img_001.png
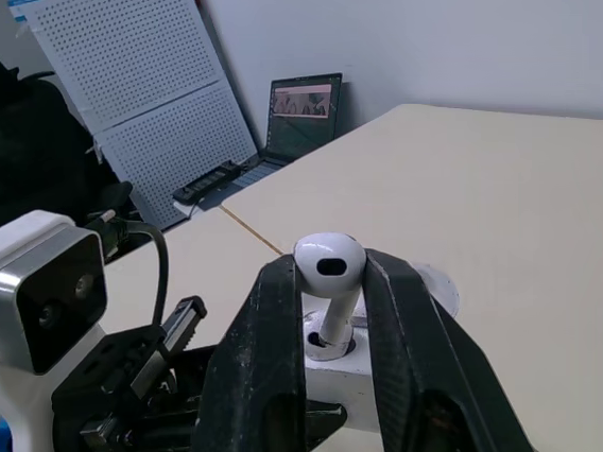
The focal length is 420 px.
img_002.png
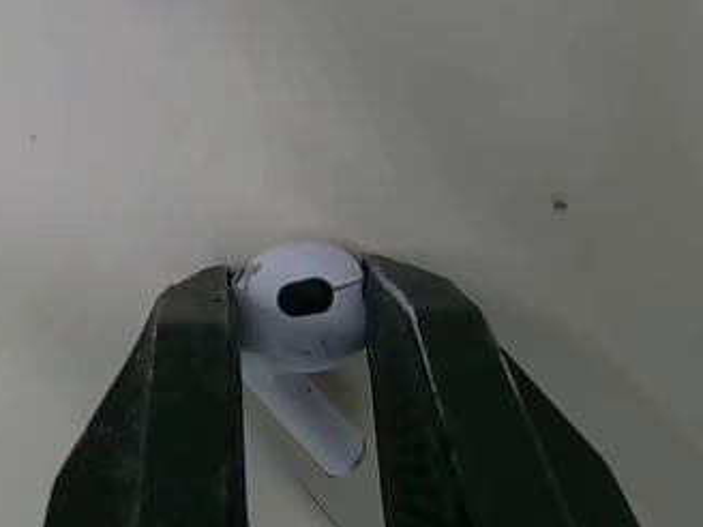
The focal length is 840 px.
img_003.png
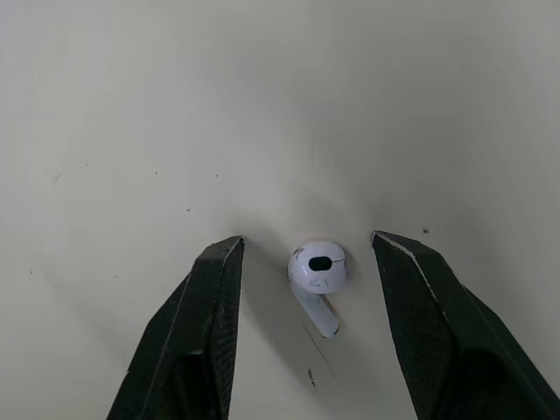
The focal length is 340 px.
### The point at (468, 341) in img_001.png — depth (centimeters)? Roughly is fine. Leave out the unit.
7

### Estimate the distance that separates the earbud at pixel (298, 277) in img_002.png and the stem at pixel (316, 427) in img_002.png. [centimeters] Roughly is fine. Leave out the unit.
2

